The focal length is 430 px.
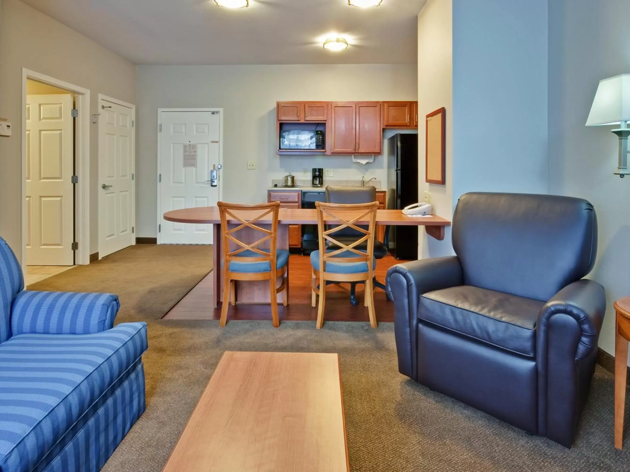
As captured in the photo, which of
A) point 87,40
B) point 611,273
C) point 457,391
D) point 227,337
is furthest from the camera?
point 87,40

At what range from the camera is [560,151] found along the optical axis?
2852 mm

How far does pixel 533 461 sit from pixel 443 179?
2185 mm

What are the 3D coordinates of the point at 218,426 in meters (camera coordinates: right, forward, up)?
(-0.27, 1.18, -0.53)

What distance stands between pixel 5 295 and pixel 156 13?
3.60m

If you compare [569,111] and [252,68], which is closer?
[569,111]

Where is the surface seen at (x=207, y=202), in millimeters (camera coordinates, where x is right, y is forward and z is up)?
(-1634, 6419, 509)

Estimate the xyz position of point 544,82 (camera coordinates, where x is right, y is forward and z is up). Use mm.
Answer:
(1615, 3026, 1079)

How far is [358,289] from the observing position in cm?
398

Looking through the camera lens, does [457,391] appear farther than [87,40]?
No

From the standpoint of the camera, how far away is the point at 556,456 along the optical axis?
5.24 ft

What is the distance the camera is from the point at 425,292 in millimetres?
2115

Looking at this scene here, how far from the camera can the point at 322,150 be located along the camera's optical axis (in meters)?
6.12

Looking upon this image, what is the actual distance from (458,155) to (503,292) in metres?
1.25

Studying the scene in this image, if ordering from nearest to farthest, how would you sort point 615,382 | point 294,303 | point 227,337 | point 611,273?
1. point 615,382
2. point 611,273
3. point 227,337
4. point 294,303

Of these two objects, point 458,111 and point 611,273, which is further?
point 458,111

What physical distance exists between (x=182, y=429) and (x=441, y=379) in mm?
1161

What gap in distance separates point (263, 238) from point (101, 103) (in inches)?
144

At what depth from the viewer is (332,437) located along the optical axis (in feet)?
3.75

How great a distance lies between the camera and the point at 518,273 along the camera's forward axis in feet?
7.22

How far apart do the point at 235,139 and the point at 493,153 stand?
4196mm

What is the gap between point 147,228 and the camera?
6505 millimetres

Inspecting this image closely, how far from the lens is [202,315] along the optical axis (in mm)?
3217
